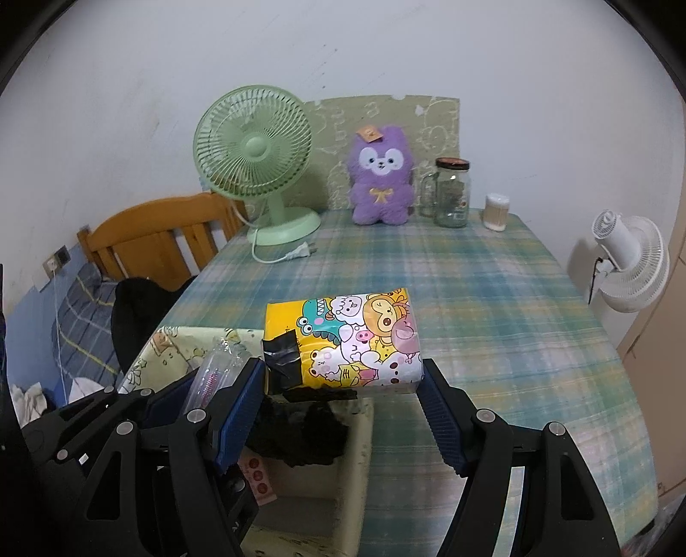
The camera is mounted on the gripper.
Prompt: How far is the cartoon-animal tissue pack at pixel (x=358, y=341) from me, looking through this camera, in mm?
Response: ~118 mm

Prompt: Give me a length estimate for the cartoon-animal tissue pack at pixel (x=358, y=341). Answer in mm.
Response: ~72 mm

Prompt: How far away does the green fan at pixel (x=253, y=138) sit from the point where this was shot, in mm?
Response: ~357 mm

